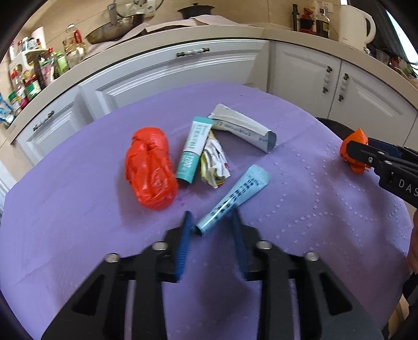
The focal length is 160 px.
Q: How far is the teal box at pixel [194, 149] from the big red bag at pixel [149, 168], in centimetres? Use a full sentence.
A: The distance from the teal box at pixel [194, 149] to the big red bag at pixel [149, 168] is 5.2 cm.
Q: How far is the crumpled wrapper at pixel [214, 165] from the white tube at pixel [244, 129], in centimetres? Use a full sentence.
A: The distance from the crumpled wrapper at pixel [214, 165] to the white tube at pixel [244, 129] is 5.5 cm.
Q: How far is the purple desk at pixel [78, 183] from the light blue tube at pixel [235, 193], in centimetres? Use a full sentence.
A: The distance from the purple desk at pixel [78, 183] to the light blue tube at pixel [235, 193] is 21.0 cm.
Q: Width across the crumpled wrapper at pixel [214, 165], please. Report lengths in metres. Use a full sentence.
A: The crumpled wrapper at pixel [214, 165] is approximately 0.025 m in width.
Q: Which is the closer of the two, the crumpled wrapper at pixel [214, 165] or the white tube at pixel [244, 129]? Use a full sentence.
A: Out of the crumpled wrapper at pixel [214, 165] and the white tube at pixel [244, 129], closest to the camera is the crumpled wrapper.
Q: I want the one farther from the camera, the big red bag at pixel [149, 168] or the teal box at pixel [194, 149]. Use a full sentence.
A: Comparing the big red bag at pixel [149, 168] with the teal box at pixel [194, 149], the object at greater depth is the teal box.
